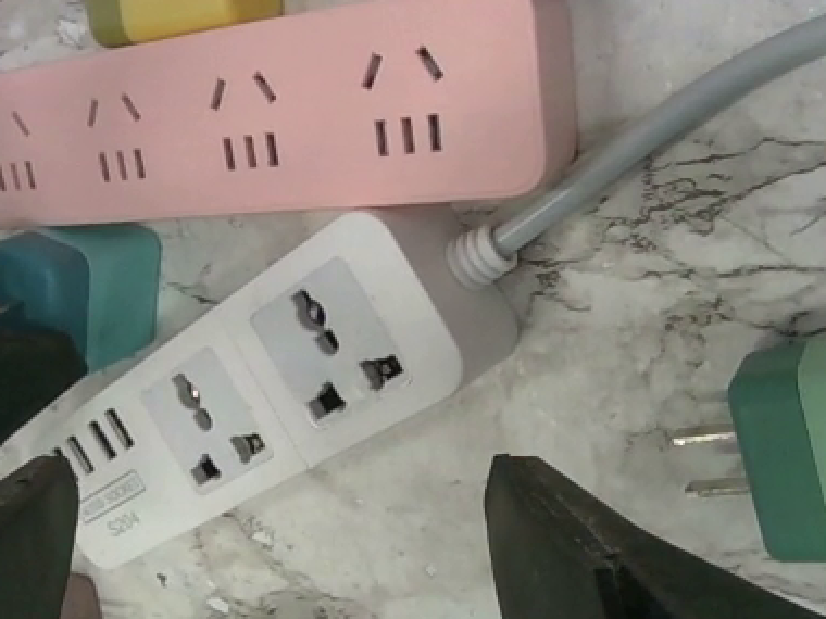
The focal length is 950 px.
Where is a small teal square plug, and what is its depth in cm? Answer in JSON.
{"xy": [72, 274], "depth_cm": 25.7}
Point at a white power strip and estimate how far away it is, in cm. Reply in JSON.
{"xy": [355, 335], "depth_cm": 22.3}
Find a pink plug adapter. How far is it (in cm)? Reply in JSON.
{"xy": [392, 100], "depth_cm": 20.3}
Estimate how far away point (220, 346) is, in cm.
24.6
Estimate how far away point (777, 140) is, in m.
0.19
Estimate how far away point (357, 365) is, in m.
0.23
